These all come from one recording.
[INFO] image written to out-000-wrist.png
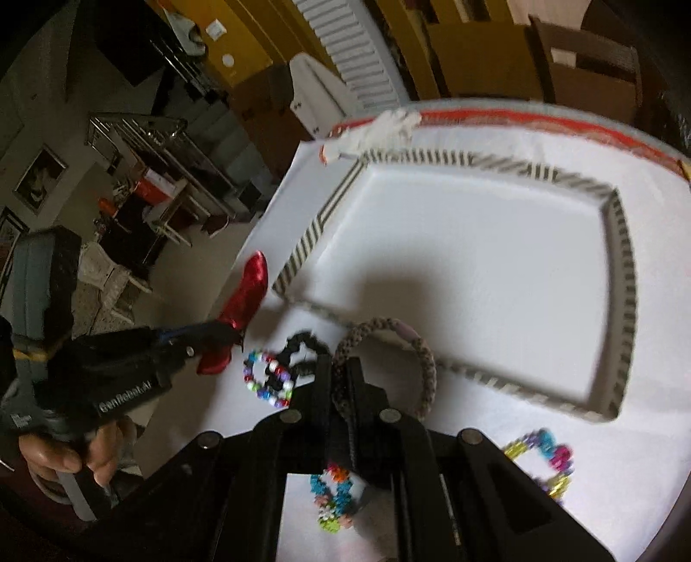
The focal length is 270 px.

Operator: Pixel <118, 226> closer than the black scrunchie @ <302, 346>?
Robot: No
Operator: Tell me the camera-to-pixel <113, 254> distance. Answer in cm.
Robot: ~231.7 centimetres
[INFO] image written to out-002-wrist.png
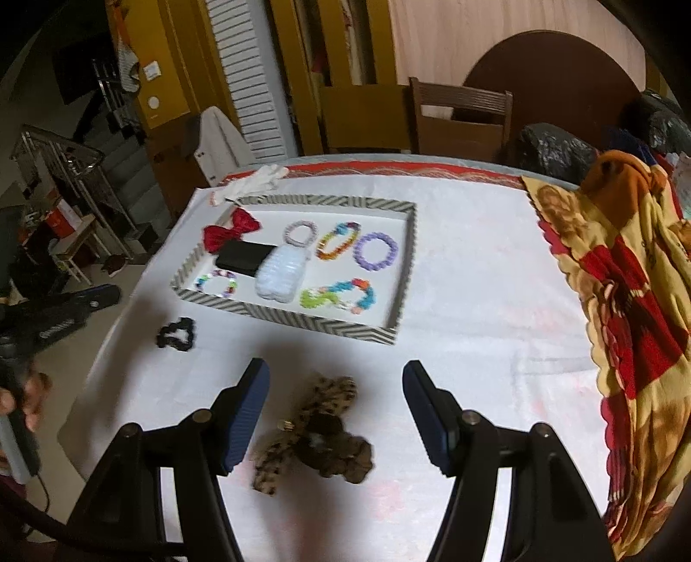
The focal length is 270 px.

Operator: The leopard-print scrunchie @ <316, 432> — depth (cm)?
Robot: ~22.1 centimetres
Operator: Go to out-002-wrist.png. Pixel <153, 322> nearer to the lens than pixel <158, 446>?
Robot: No
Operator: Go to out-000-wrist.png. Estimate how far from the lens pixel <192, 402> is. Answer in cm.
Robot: ~30.3 centimetres
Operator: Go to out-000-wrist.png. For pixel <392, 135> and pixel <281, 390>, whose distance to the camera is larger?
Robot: Pixel <392, 135>
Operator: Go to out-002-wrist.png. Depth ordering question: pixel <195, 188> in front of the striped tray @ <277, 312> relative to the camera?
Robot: No
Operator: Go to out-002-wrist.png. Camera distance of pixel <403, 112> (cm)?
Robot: ~78.5 centimetres
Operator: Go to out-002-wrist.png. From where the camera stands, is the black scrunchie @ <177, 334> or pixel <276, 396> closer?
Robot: Pixel <276, 396>
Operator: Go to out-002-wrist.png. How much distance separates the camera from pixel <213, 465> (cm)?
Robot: ~6.0 centimetres
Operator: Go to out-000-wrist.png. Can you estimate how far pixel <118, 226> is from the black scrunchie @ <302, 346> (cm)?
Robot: ~336.8 centimetres
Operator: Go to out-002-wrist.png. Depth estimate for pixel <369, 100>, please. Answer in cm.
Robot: ~78.5 centimetres
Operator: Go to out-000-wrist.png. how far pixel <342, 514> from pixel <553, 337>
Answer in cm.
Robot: ~21.7 centimetres
